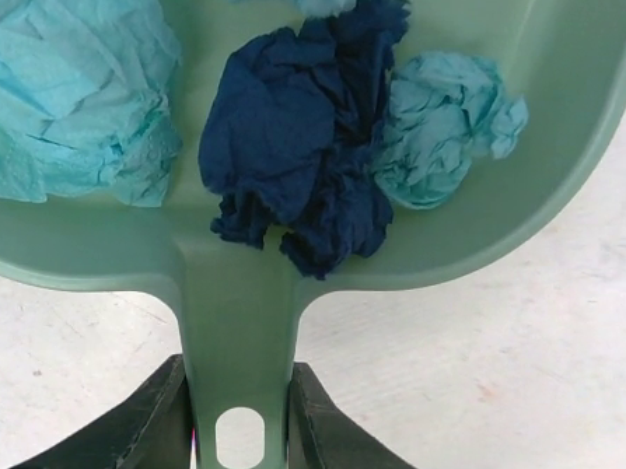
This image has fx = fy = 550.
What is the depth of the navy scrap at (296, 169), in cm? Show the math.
Real size: about 4.3 cm
Edges: (289, 258), (308, 20)
Size in the image = sqrt((308 - 289)^2 + (258 - 20)^2) = 239 px
Distance from the camera = focal length * real size / size in the image = 550 * 4.3 / 239 = 9.9 cm
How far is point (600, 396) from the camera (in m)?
0.24
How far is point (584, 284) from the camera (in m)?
0.22
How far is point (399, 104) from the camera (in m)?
0.10
